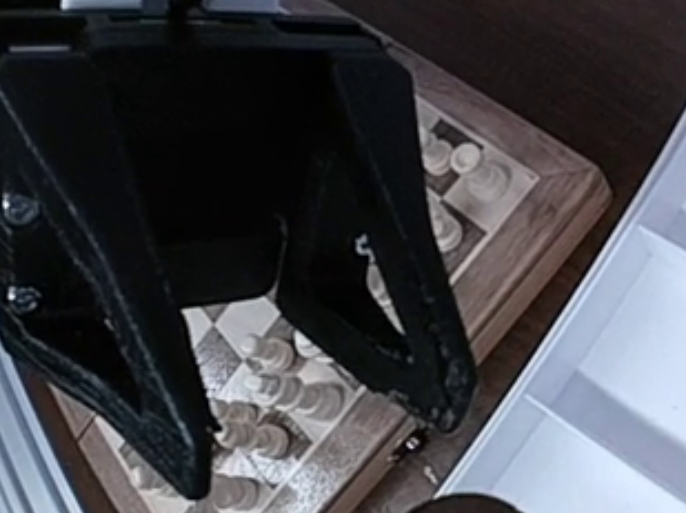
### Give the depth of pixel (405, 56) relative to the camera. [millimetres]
Approximately 382 mm.

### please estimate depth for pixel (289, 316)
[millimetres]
182 mm, roughly.

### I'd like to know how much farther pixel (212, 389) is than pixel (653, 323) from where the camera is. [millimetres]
by 82 mm

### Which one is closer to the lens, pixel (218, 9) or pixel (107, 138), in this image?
Pixel (107, 138) sits closer.

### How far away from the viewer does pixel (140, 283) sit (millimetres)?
It's roughly 110 mm from the lens.

